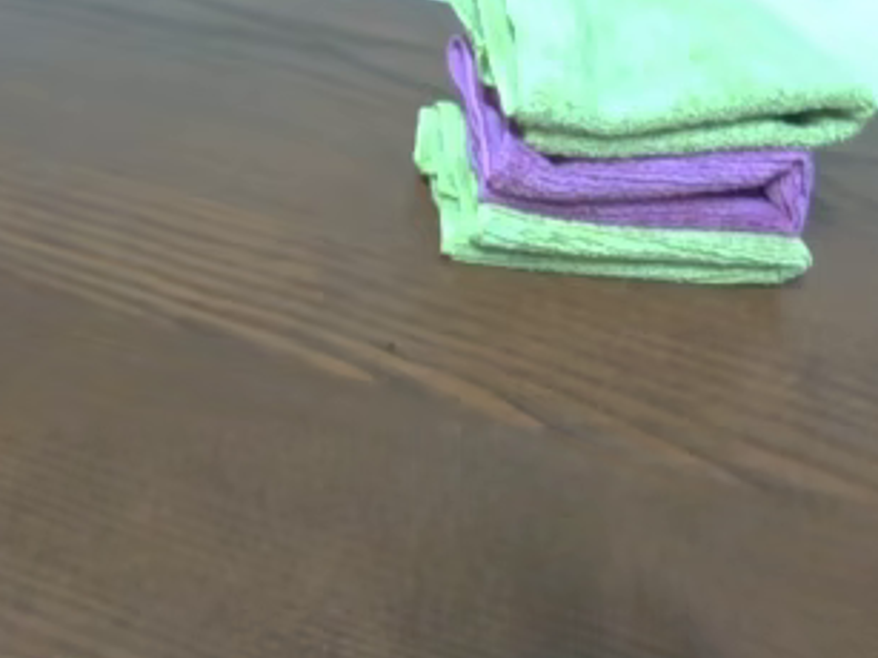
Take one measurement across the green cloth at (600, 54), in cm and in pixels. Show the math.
Real size ≈ 16.4 cm
Opposite edges: (449, 1), (840, 139)
Size in the image = √((840 − 449)² + (139 − 1)²) = 415 px
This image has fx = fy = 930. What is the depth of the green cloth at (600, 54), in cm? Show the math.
Depth = focal length × real size / size in the image = 930 × 16.4 / 415 = 36.8 cm
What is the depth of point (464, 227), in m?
0.375
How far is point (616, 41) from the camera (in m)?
0.357
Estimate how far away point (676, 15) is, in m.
0.379
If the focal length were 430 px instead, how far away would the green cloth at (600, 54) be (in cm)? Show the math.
Depth = focal length × real size / size in the image = 430 × 16.4 / 415 = 17.0 cm
